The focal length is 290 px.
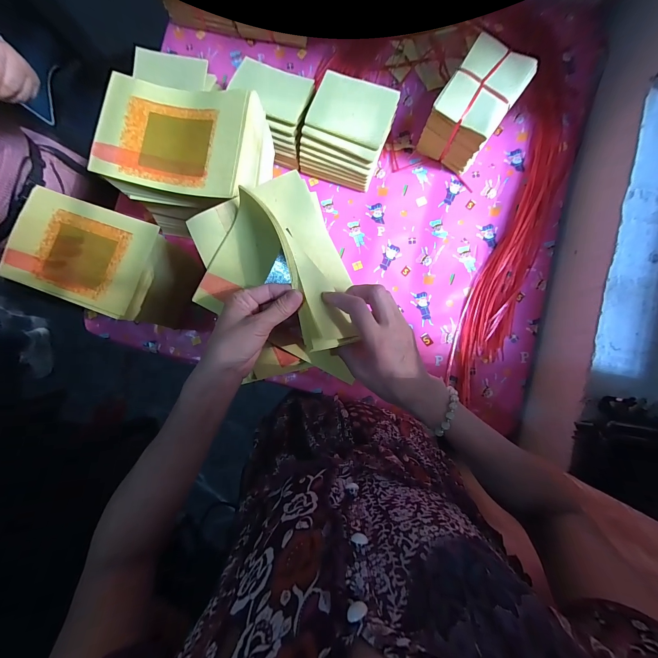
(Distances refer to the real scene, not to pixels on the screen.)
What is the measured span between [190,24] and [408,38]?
503mm

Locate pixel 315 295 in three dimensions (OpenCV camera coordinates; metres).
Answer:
(-0.015, -0.035, 0.305)

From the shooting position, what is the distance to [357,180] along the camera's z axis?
61.9cm

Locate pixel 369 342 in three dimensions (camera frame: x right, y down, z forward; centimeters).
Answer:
(3.9, 1.3, 28.4)

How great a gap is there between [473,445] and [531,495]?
2.85 inches

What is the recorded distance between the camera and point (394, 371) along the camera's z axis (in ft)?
0.951

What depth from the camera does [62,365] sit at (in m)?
1.523

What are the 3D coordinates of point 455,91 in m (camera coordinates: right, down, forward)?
(0.229, -0.432, 0.524)

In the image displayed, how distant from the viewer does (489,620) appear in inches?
6.67

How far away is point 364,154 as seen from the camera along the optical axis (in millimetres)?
572

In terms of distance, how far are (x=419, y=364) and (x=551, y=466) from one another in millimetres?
354

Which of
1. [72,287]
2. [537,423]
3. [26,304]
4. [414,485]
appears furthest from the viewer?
[26,304]

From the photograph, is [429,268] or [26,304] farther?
[26,304]

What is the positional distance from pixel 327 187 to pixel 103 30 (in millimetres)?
1093

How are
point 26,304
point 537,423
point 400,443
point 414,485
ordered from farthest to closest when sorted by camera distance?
point 26,304 > point 537,423 > point 400,443 > point 414,485

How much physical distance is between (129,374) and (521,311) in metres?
1.831

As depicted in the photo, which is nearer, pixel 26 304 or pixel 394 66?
pixel 394 66

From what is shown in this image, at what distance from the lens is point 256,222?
14.34 inches

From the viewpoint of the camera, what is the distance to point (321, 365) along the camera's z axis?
14.11 inches

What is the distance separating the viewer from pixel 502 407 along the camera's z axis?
24.05 inches

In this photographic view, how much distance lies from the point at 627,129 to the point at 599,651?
77.6 centimetres

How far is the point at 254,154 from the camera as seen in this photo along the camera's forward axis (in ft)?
1.529

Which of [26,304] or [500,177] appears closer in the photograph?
[500,177]
